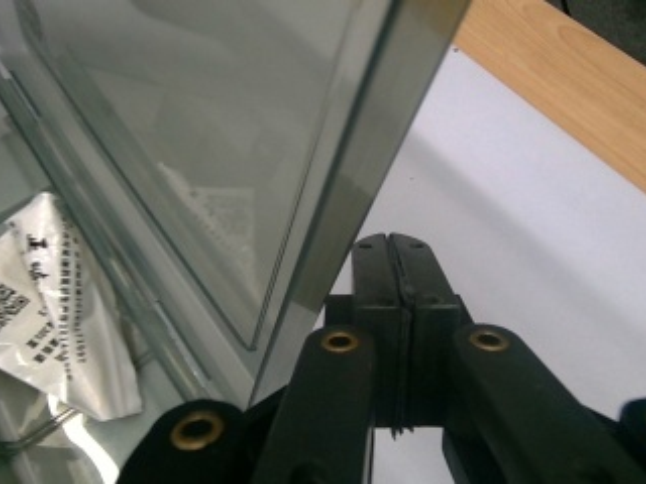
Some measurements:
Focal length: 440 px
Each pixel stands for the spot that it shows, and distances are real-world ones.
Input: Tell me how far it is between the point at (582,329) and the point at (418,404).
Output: 0.123 metres
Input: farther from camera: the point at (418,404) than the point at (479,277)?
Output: No
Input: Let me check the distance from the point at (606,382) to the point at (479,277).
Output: 0.060 metres
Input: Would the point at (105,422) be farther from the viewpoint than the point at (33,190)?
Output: No
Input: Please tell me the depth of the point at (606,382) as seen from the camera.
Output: 0.159 metres
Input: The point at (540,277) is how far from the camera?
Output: 0.178 metres
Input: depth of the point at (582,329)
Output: 0.168 metres
